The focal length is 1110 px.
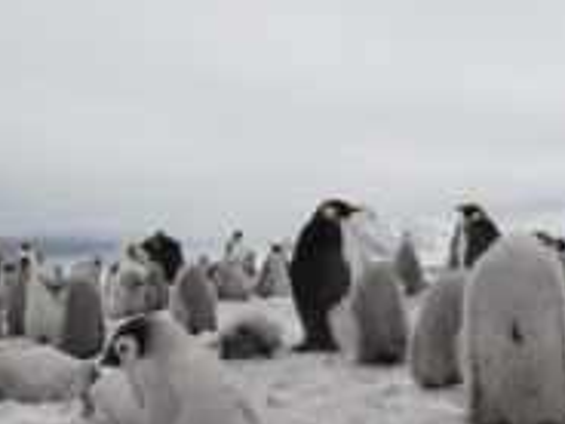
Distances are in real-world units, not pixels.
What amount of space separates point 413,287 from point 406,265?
0.63m

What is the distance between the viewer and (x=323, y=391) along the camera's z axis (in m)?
8.39

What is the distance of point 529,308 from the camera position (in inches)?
243

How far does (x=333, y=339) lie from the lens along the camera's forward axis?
1106cm

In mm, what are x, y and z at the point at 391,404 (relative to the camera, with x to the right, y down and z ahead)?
(768, 1344, 7673)

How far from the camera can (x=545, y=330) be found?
6.17 metres

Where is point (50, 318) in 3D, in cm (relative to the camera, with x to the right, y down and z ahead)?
(-283, 133, 1413)

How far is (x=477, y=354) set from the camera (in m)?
6.34

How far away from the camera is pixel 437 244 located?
62163mm

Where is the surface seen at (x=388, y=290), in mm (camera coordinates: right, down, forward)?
(939, 690, 9677)

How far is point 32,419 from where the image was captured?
26.4ft

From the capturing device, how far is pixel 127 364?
5.22 m

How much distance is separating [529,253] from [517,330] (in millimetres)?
445

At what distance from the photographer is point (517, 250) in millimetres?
6301

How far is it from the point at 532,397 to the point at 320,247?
5182 millimetres

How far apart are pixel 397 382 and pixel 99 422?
2351 mm

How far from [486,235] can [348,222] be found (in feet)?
7.09

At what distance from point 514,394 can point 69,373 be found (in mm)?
4175
